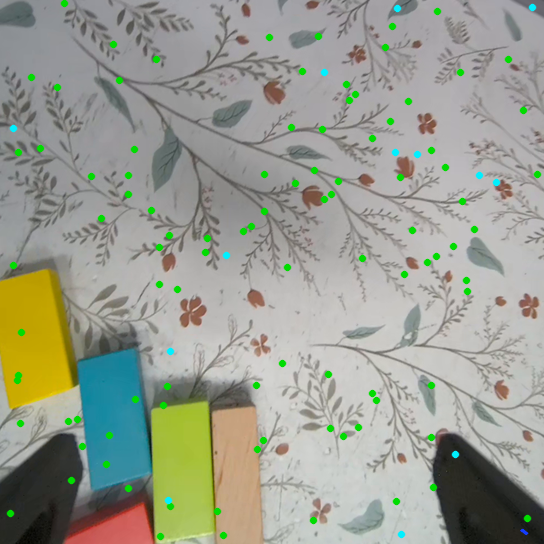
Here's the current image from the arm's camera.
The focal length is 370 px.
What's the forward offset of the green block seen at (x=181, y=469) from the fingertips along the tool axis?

The green block seen at (x=181, y=469) lies ahead of the gripper tips, along the gripper axis, by 60 mm.

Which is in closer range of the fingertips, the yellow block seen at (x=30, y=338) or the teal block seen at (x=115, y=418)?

Checking the yellow block seen at (x=30, y=338) against the teal block seen at (x=115, y=418), the one nearer my gripper is the teal block.

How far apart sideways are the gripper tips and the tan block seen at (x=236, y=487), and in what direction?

Centering the tool tip on the tan block seen at (x=236, y=487) calls for a sideways translation of 10 mm to the left.

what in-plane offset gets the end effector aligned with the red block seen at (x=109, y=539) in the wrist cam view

Lining up the fingers on the red block seen at (x=109, y=539) means moving them 71 mm to the left and 116 mm down.

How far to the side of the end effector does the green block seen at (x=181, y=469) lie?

Seen from the wrist camera, the green block seen at (x=181, y=469) is offset from the fingertips by 38 mm to the left.

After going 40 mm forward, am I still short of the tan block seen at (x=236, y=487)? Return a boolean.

true

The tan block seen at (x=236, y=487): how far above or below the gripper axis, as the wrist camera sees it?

For the arm to point straight at the tan block seen at (x=236, y=487), its up/down shift in the gripper's own frame is 110 mm down.

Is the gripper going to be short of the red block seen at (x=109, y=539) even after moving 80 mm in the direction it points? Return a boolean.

false

